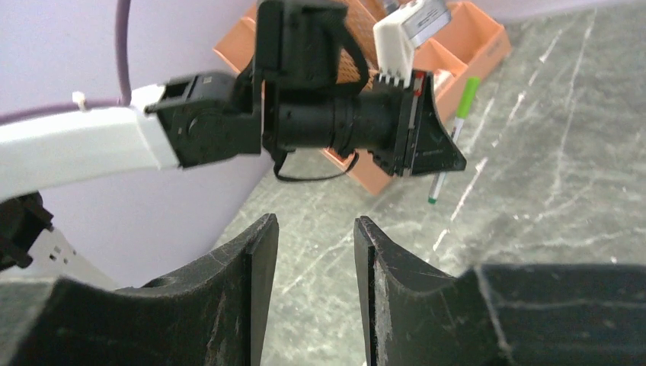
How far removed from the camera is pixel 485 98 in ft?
1.642

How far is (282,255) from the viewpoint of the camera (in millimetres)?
594

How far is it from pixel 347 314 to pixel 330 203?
0.681 feet

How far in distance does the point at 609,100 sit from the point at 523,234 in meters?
0.191

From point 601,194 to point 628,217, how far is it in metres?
0.033

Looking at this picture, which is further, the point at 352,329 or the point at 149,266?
the point at 149,266

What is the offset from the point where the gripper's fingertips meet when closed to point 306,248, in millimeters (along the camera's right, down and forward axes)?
(-32, 96, 413)

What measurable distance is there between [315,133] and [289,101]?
0.035 metres

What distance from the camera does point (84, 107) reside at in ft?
0.881

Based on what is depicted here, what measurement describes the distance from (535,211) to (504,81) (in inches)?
9.14

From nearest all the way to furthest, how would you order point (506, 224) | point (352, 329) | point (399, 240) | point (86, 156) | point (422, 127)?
point (86, 156)
point (422, 127)
point (506, 224)
point (352, 329)
point (399, 240)

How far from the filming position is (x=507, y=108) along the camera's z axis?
0.463 m

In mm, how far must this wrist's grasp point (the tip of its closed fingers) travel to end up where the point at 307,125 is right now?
147

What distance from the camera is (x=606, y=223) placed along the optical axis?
31.1 centimetres

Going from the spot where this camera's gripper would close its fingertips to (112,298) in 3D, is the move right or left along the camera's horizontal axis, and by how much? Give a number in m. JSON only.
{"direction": "left", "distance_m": 0.021}

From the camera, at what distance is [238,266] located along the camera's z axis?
88 mm

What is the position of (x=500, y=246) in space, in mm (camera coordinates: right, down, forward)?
(188, 72, 362)

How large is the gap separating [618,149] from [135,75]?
2.521 ft

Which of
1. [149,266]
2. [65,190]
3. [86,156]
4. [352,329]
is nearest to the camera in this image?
[86,156]

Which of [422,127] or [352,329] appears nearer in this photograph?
[422,127]

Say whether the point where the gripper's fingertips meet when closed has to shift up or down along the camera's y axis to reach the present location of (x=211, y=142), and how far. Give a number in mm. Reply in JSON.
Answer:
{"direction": "up", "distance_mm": 50}

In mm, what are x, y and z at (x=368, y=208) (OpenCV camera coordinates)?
(62, 43, 524)

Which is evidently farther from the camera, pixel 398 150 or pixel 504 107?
pixel 504 107

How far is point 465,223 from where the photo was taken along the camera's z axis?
1.326ft

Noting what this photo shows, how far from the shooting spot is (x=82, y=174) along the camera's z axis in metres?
0.265

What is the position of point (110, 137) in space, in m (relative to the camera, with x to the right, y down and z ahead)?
(-0.169, -0.034, 0.252)

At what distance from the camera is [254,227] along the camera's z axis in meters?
0.127
